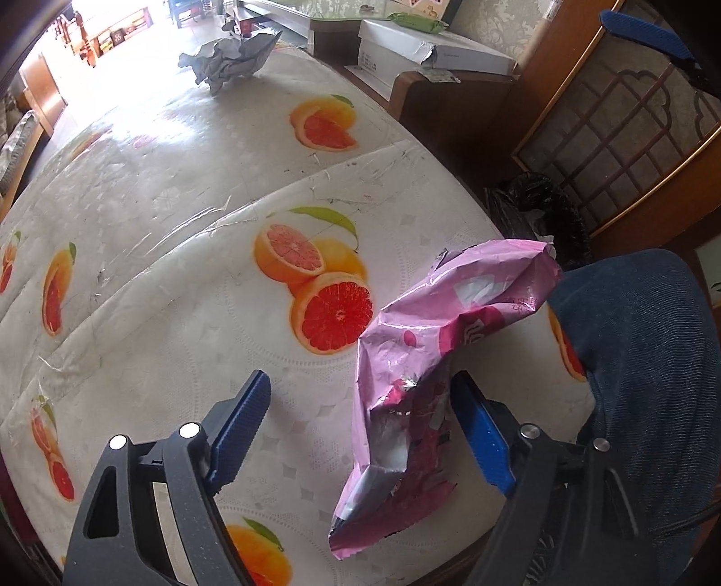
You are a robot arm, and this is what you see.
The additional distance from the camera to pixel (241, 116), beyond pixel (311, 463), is 6 cm.
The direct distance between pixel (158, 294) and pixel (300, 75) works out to 23 cm.
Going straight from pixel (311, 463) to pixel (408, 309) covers 8 cm.
